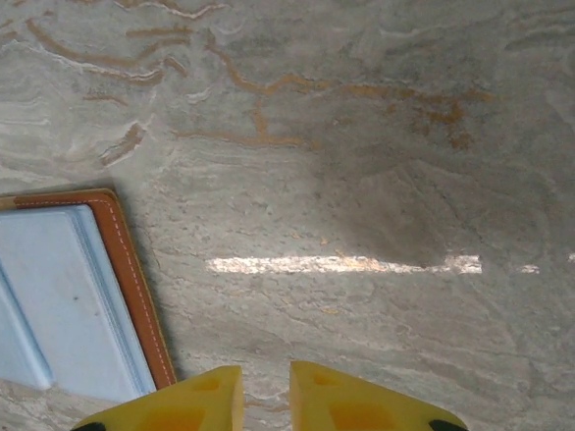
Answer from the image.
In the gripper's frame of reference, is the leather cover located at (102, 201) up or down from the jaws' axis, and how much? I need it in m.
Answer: Up 0.024 meters.
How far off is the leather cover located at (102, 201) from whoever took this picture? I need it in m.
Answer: About 0.139 meters.
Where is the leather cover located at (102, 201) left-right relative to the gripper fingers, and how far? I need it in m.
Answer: Left 0.059 meters.
